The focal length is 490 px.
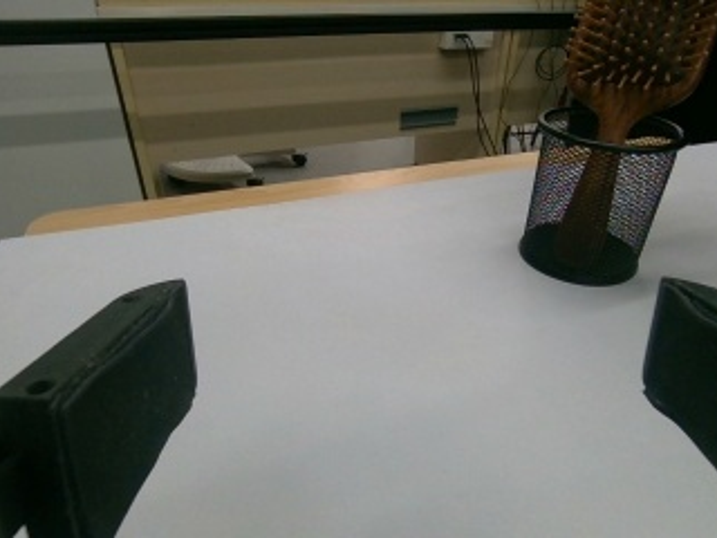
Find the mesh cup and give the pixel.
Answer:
(599, 196)

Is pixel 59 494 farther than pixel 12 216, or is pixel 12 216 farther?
pixel 12 216

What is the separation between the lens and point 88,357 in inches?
2.56

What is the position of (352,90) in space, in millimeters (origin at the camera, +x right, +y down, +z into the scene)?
(-16, -538, 1467)

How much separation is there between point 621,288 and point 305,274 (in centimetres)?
21.3

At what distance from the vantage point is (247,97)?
1370 mm

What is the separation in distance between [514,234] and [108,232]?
321 millimetres

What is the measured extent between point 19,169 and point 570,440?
140.9 centimetres

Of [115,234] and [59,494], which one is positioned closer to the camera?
[59,494]

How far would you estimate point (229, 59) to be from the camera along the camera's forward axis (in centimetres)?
129.6

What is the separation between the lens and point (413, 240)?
1.239 feet

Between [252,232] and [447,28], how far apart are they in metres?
0.98

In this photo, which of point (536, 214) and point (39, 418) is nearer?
point (39, 418)

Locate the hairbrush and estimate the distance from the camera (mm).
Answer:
[639, 50], 303 mm

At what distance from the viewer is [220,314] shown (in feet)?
0.97

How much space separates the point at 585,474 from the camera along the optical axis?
0.665ft

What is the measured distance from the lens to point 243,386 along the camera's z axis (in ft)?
0.81

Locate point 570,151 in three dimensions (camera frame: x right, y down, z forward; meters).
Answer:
(0.129, -0.071, 0.293)

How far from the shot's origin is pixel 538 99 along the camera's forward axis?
5.528 feet
